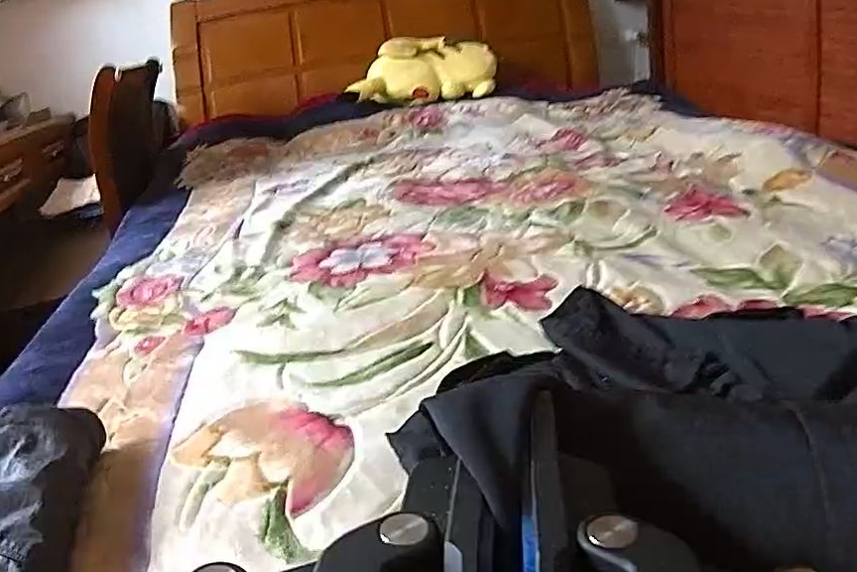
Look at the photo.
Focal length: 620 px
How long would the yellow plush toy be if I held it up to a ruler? approximately 38 cm
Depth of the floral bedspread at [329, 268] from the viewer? approximately 80 cm
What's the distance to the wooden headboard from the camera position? approximately 175 cm
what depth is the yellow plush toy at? approximately 172 cm
